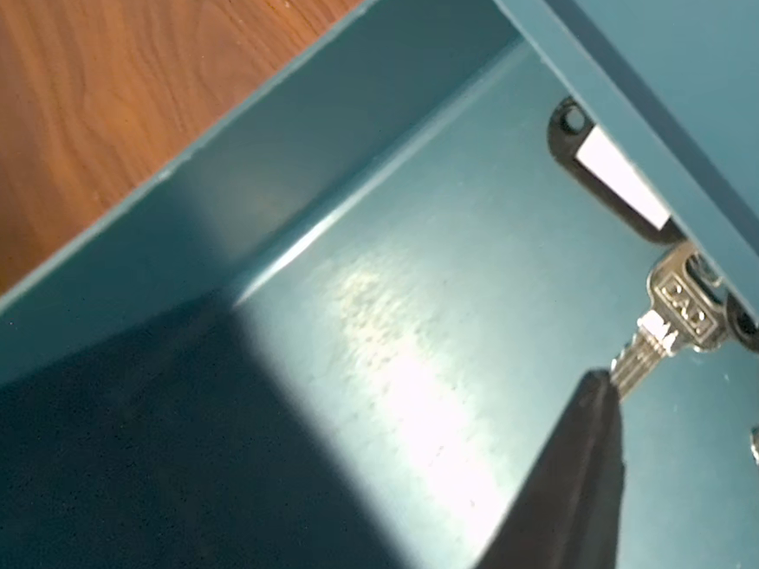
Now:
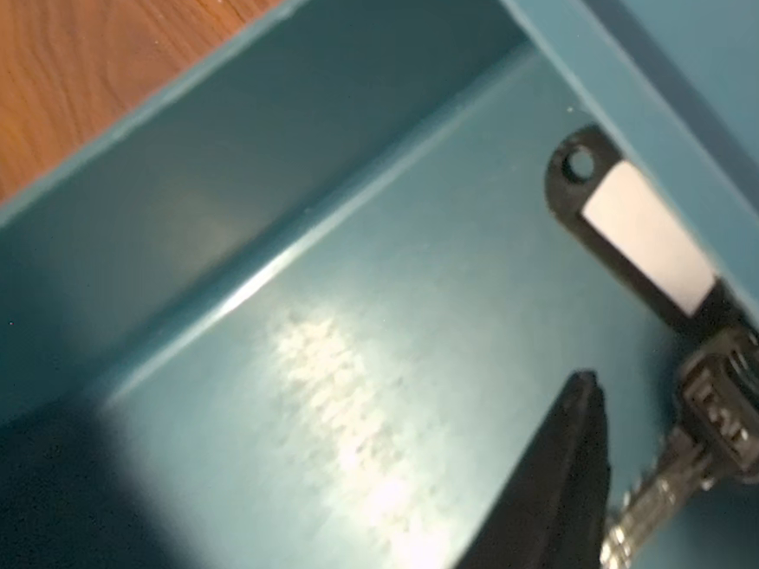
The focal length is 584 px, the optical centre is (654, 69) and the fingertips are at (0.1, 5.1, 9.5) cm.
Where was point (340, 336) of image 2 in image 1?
[400, 250]
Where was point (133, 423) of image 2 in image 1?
[257, 313]
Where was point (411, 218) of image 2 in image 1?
[449, 165]
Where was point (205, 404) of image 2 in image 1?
[307, 300]
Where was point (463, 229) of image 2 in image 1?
[486, 171]
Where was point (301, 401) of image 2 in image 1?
[374, 297]
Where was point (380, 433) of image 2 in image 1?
[432, 319]
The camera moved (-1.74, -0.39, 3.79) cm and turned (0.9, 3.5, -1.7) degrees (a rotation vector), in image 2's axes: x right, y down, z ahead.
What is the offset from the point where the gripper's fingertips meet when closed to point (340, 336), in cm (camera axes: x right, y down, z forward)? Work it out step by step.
Same point in image 1: (400, 250)
Lens distortion: small
Corrected for the turn = (400, 250) rotated by (-0.9, -3.5, 1.7) degrees = (349, 257)
Shift in y = 257 - 336 = -79 px
Pixels from centre = 257 - 69 = 188 px
Depth = (focal length * move down - pixels from centre * move ahead) / shift = (584 * (-0.39) - 188 * 3.79) / (-79) = (-227.76 - 712.52) / (-79) = -940.28 / (-79) = 11.9 cm
Right of the camera ≈ -6.5 cm
Down from the camera ≈ 5.1 cm
From the fingertips = (right, down, depth) - fingertips = (-6.5, 5.1, 11.9) - (0.1, 5.1, 9.5) = (-6.6, 0.0, 2.4) cm
If I closed now, would that point be between the fingertips? no
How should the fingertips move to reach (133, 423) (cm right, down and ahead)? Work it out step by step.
Same point in image 1: (257, 313)
Lens distortion: small
Corrected for the turn = (257, 313) rotated by (-0.9, -3.5, 1.7) degrees = (192, 322)
Shift in y = 322 - 423 = -101 px
Pixels from centre = 322 - 69 = 253 px
Depth = (focal length * move down - pixels from centre * move ahead) / shift = (584 * (-0.39) - 253 * 3.79) / (-101) = (-227.76 - 958.87) / (-101) = -1186.63 / (-101) = 11.7 cm
Right of the camera ≈ -10.5 cm
Down from the camera ≈ 6.6 cm
From the fingertips = (right, down, depth) - fingertips = (-10.5, 6.6, 11.7) - (0.1, 5.1, 9.5) = (-10.6, 1.5, 2.2) cm
If I closed now, would that point be between the fingertips? no
